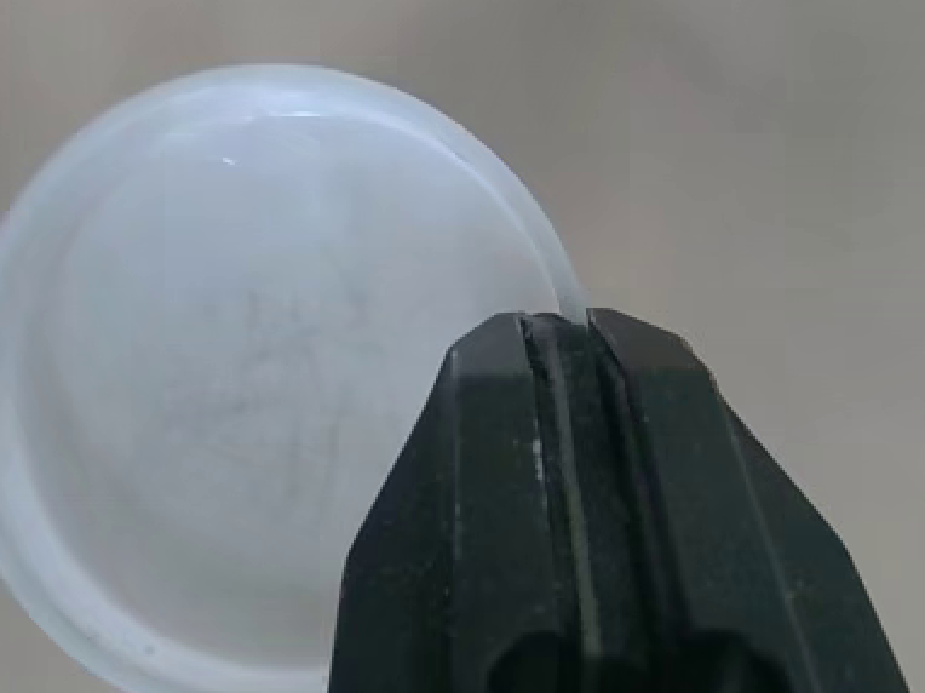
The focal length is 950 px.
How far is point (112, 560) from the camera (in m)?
0.101
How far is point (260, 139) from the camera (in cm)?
11.1
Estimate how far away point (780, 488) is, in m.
0.065
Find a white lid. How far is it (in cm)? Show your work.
Location: (219, 304)
Edges: (53, 636), (405, 96)
Size in pixels = √((405 - 53)² + (636 - 96)²) = 645 px
Actual size ≈ 7.0 cm
Depth = focal length · actual size / size in pixels = 950 · 7.0 / 645 = 10.3 cm
